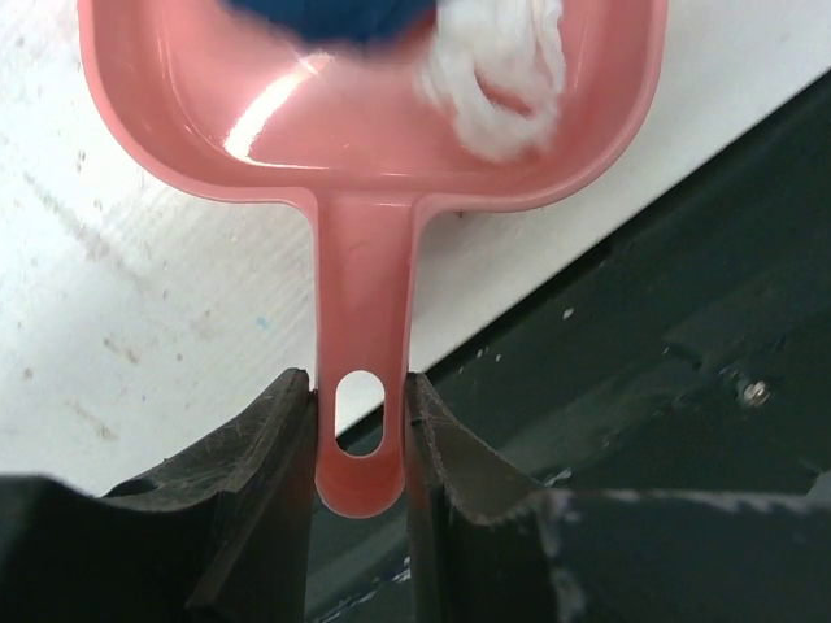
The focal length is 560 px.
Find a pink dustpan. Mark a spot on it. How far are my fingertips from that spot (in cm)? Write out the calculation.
Where the fingertips would meet: at (357, 382), depth ≈ 14.9 cm
Pink dustpan: at (256, 120), depth ≈ 15.4 cm
Forward = object depth - fingertip depth = 15.4 - 14.9 = 0.5 cm
Right of the fingertips ≈ -2.8 cm
Down from the fingertips ≈ -7.1 cm
Total distance = sqrt(forward^2 + right^2 + down^2) = sqrt(0.5^2 + (-2.8)^2 + (-7.1)^2) = 7.6 cm
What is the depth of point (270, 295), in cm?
19.4
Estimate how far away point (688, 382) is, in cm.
20.2
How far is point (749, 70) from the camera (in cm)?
16.4
